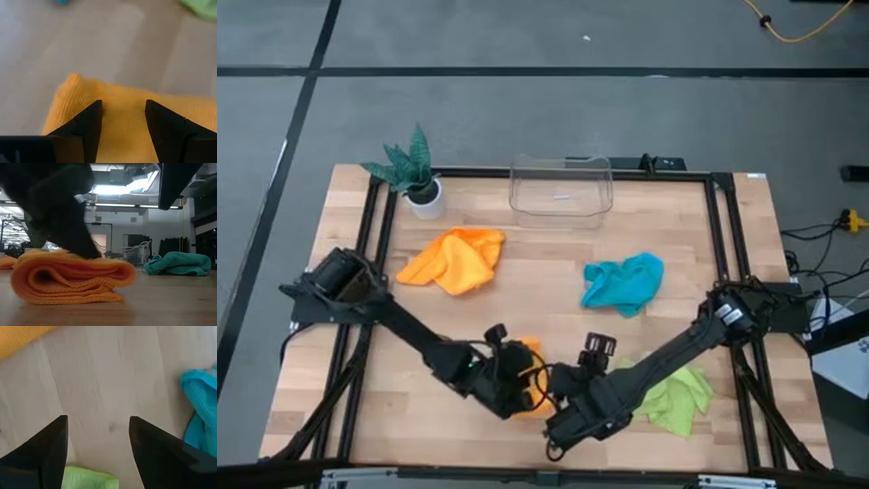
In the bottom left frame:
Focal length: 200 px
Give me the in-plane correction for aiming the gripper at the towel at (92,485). 0.004 m left and 0.110 m down, roughly.
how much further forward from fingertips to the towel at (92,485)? Around 0.063 m forward.
